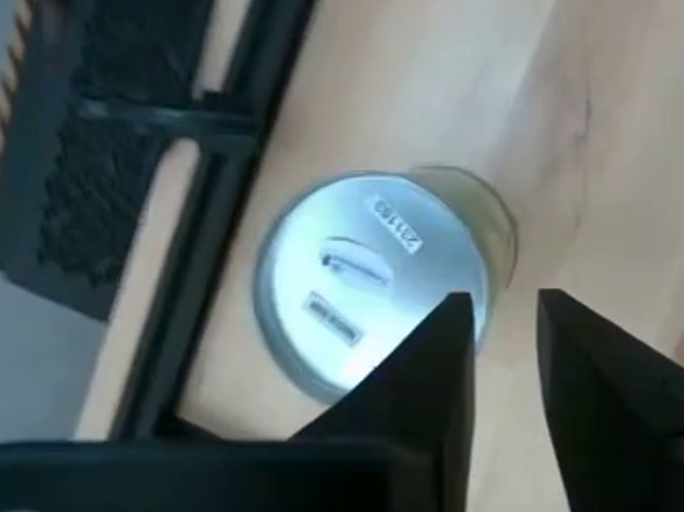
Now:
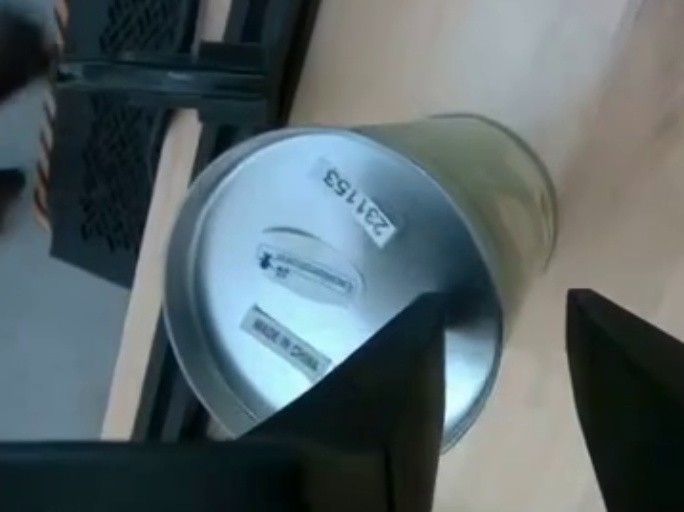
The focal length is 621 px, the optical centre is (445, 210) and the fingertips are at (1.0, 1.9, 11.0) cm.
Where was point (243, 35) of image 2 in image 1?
[236, 87]
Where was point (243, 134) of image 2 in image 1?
[230, 162]
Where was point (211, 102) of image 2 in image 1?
[209, 135]
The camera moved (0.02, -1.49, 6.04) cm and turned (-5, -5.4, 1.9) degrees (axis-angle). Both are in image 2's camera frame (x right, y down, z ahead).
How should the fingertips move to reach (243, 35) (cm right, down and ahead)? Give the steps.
In image 1: (236, 87)
Lens distortion: small
Corrected for the turn = (236, 87) rotated by (5, 5.4, -1.9) degrees = (291, 40)
Parallax in x = 291 - 243 = 48 px
Pixels from centre = 291 - 445 = -154 px
Depth = (focal length * move right - pixels from centre * move ahead) / parallax = (621 * 0.02 - (-154) * 6.04) / 48 = (12.42 - (-930.16)) / 48 = 942.58 / 48 = 19.6 cm
Right of the camera = (x - centre x) * depth / focal length = (243 - 445) * 19.6 / 621 = -6.4 cm
Down from the camera = (y - centre y) * depth / focal length = (35 - 210) * 19.6 / 621 = -5.5 cm
From the fingertips = (right, down, depth) - fingertips = (-6.4, -5.5, 19.6) - (1.0, 1.9, 11.0) = (-7.4, -7.4, 8.6) cm
Between the fingers? no
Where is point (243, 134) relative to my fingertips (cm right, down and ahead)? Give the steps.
In image 1: (230, 162)
Lens distortion: small
Corrected for the turn = (230, 162) rotated by (5, 5.4, -1.9) degrees = (290, 115)
Parallax in x = 290 - 243 = 47 px
Pixels from centre = 290 - 445 = -155 px
Depth = (focal length * move right - pixels from centre * move ahead) / parallax = (621 * 0.02 - (-155) * 6.04) / 47 = (12.42 - (-936.2)) / 47 = 948.62 / 47 = 20.2 cm
Right of the camera = (x - centre x) * depth / focal length = (243 - 445) * 20.2 / 621 = -6.6 cm
Down from the camera = (y - centre y) * depth / focal length = (134 - 210) * 20.2 / 621 = -2.5 cm
From the fingertips = (right, down, depth) - fingertips = (-6.6, -2.5, 20.2) - (1.0, 1.9, 11.0) = (-7.6, -4.4, 9.2) cm
Between the fingers? no
